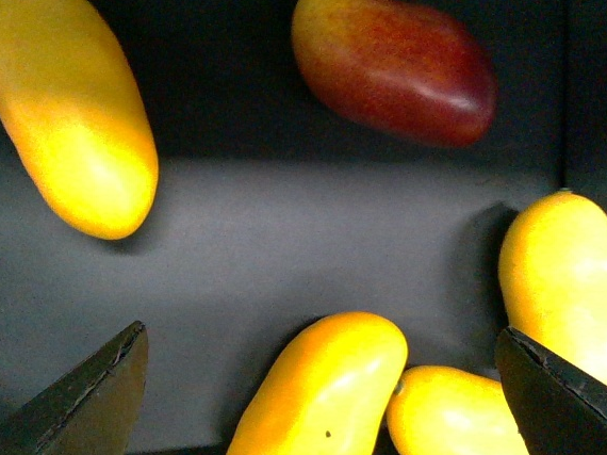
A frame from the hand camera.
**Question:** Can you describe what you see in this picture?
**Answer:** Several smooth, elongated yellow objects and one dark red one lie on a dark surface, with the dark tips of a gripper at the lower edges.

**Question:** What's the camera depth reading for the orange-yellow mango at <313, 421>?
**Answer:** About 17.8 centimeters

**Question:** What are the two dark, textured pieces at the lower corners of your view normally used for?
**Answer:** Gripping and holding objects

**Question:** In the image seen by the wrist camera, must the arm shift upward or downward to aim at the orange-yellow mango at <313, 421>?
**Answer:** Down

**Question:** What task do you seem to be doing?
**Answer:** You seem to be reaching with an open gripper to pick up one of the fruit-like objects.

